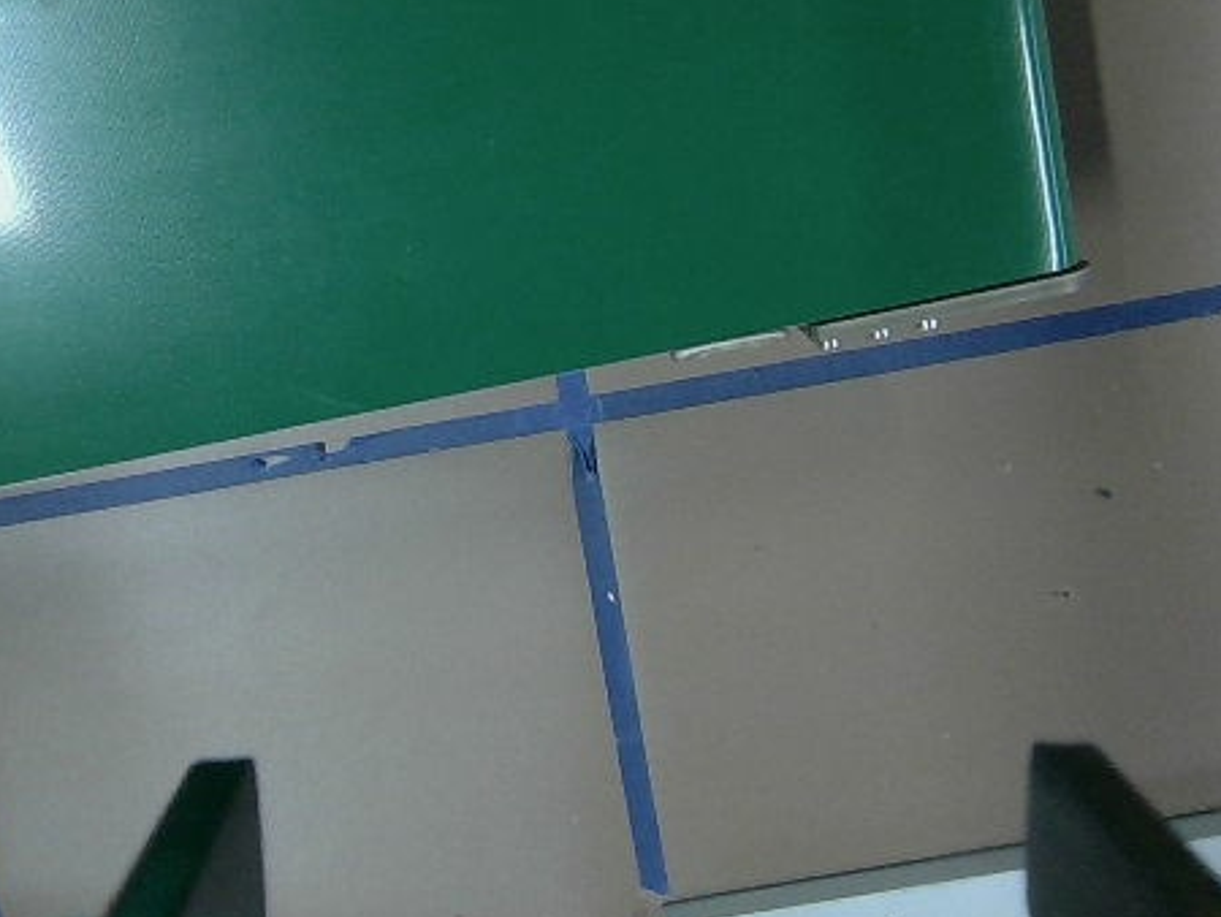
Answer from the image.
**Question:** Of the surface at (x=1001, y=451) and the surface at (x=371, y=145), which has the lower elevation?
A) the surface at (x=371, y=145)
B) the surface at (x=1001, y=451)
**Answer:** B

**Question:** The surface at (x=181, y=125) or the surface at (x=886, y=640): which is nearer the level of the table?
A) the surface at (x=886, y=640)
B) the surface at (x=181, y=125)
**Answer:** A

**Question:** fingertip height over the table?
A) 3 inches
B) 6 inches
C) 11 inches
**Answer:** C

